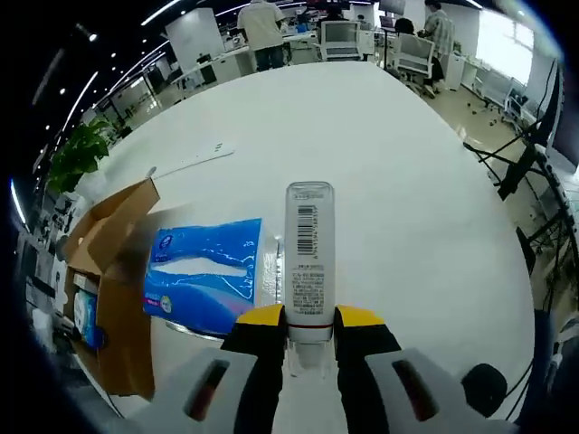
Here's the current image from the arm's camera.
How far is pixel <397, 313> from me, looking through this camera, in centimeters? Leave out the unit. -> 14.7
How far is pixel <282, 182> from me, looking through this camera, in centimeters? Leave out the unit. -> 24.6
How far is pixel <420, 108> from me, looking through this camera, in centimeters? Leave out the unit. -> 32.3
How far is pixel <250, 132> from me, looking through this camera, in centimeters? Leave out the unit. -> 32.9
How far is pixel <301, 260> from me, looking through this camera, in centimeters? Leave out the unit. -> 10.0
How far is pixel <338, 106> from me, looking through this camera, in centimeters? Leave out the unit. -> 34.2
